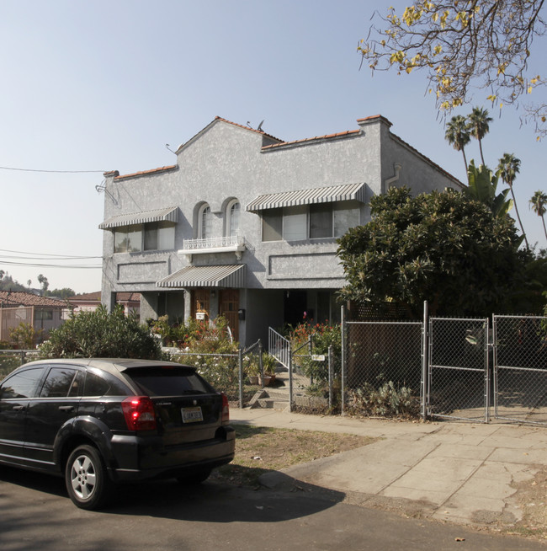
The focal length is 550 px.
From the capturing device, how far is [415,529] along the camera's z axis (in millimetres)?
5355

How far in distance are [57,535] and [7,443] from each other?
2054mm

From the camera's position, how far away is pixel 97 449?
19.0ft

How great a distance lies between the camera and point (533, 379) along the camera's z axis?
13.2 m

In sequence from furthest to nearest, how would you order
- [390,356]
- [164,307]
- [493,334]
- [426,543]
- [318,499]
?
[164,307] → [390,356] → [493,334] → [318,499] → [426,543]

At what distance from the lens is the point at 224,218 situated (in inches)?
757

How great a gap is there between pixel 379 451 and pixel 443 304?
498 cm

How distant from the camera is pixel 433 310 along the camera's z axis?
1231 centimetres

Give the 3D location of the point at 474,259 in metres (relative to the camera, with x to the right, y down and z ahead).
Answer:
(4.23, -0.33, 11.66)

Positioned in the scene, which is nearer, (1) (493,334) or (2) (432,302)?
(1) (493,334)

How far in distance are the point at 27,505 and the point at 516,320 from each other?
11.8m

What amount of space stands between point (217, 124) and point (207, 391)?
14514 millimetres

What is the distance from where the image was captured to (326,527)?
5.39 meters

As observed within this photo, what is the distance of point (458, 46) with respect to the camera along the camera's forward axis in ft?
29.2

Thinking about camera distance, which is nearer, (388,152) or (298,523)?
(298,523)

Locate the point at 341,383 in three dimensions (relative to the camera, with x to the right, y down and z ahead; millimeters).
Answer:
(1398, 2232, 11430)

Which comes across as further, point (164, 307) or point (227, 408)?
point (164, 307)

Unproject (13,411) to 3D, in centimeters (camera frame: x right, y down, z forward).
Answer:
(-317, 166, 676)

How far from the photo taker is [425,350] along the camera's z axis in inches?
399

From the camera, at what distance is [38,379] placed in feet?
22.5

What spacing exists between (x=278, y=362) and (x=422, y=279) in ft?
21.9

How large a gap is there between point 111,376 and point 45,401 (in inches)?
39.6

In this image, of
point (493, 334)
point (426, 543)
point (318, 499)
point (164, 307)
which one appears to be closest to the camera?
point (426, 543)
